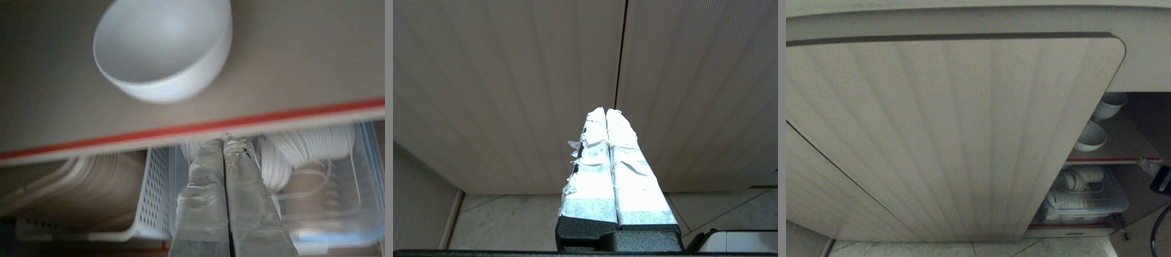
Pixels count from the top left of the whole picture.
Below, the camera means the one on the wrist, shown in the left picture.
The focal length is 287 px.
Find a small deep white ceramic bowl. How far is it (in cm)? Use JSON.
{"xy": [164, 49], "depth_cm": 28.1}
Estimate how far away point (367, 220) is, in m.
0.361
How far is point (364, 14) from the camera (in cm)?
25.1
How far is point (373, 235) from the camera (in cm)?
35.2
